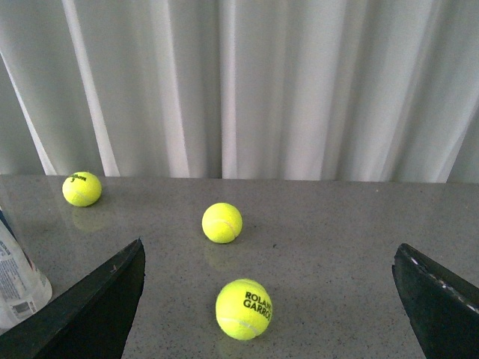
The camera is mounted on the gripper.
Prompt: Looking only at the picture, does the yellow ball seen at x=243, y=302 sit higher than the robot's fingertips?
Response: No.

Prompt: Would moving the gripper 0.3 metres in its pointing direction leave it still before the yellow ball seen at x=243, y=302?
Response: No.

